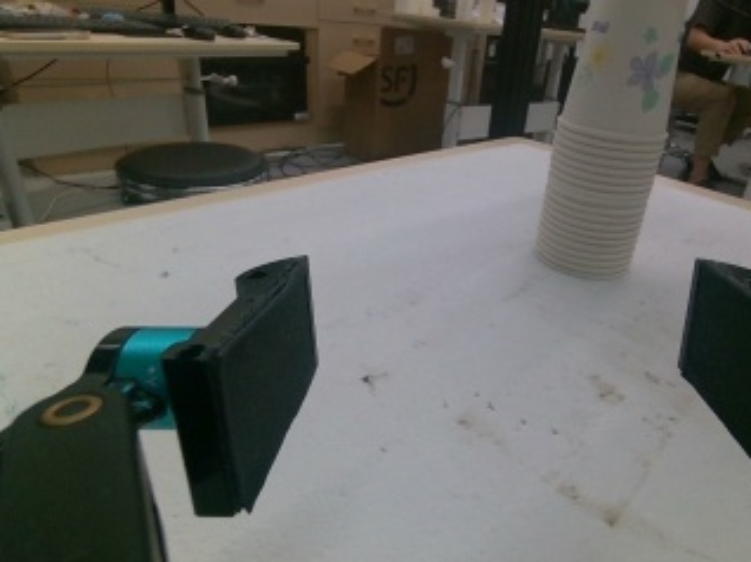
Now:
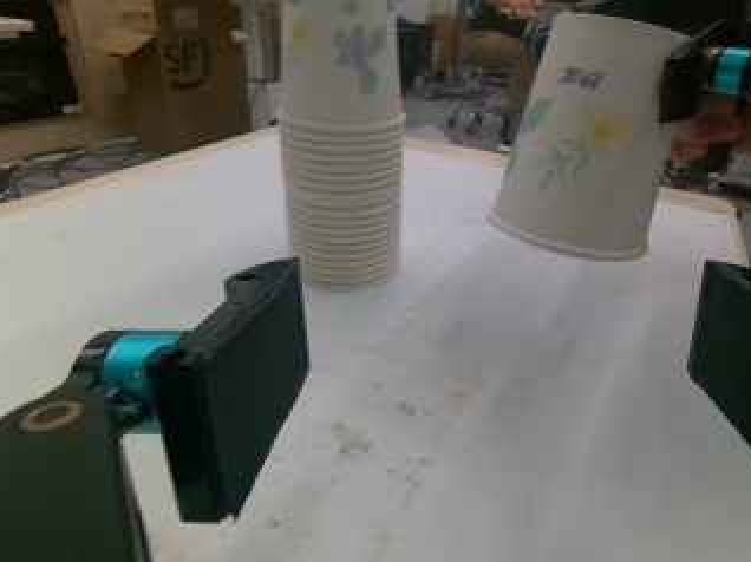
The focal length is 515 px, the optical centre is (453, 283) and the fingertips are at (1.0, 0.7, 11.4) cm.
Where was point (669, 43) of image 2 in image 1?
out of view
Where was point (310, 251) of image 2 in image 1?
[562, 240]
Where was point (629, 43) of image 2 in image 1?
out of view
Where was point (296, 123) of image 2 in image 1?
[578, 129]
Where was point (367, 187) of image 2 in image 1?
[625, 190]
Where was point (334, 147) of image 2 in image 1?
[607, 152]
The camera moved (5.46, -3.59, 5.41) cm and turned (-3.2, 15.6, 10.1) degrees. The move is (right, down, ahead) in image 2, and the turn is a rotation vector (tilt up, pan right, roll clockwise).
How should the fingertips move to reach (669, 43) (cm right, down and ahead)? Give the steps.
In image 1: out of view, so can't triangulate
Depth: about 17.1 cm
Right of the camera = (x - centre x) * depth / focal length = (669 - 453) * 17.1 / 515 = 7.2 cm
Down from the camera = (y - centre y) * depth / focal length = (43 - 283) * 17.1 / 515 = -8.0 cm
Offset = (right, down, depth) - fingertips = (7.2, -8.0, 17.1) - (1.0, 0.7, 11.4) = (6.2, -8.7, 5.7) cm
If I closed now, would that point be between the fingertips? no
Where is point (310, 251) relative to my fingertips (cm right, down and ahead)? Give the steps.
In image 1: (562, 240)
Lens distortion: small
Without the rotation = (562, 240) rotated by (3.2, -15.6, -10.1) degrees = (409, 206)
Parallax in x = 409 - 310 = 99 px
Pixels from centre = 409 - 453 = -44 px
Depth = (focal length * move right - pixels from centre * move ahead) / parallax = (515 * 5.46 - (-44) * 5.41) / 99 = (2811.9 - (-238.04)) / 99 = 3049.94 / 99 = 30.8 cm
Right of the camera = (x - centre x) * depth / focal length = (310 - 453) * 30.8 / 515 = -8.6 cm
Down from the camera = (y - centre y) * depth / focal length = (251 - 283) * 30.8 / 515 = -1.9 cm
Offset = (right, down, depth) - fingertips = (-8.6, -1.9, 30.8) - (1.0, 0.7, 11.4) = (-9.6, -2.6, 19.4) cm
If I closed now, would that point be between the fingertips? no
